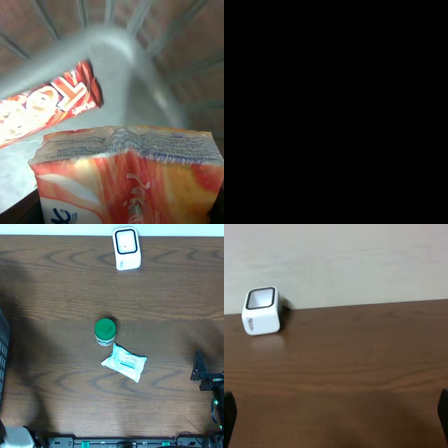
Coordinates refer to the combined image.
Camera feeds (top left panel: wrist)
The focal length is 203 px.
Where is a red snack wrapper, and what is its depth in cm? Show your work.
Pixel: (9, 118)
Endpoints: (3, 99), (20, 138)
Apparent size = √((20 - 3)² + (138 - 99)²) = 43 px
Physical size ≈ 4.2 cm
Distance = focal length · physical size / apparent size = 203 · 4.2 / 43 = 19.8 cm
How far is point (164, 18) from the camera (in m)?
0.161
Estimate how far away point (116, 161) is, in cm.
6.7
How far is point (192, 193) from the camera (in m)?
0.068
